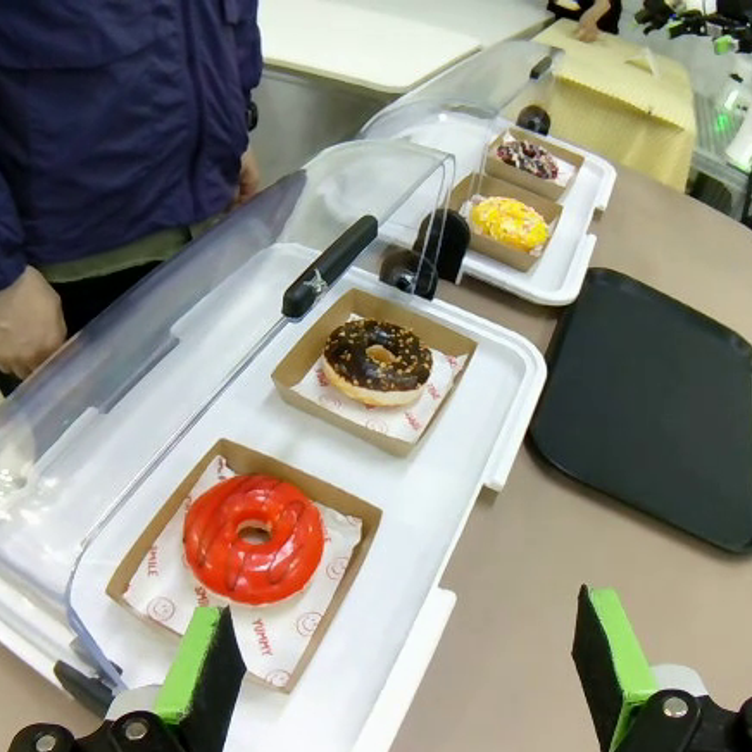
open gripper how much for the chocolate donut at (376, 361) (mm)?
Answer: Something like 89 mm.
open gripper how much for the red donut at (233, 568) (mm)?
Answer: Something like 91 mm.
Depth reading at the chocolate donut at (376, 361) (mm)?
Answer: Maybe 525 mm.
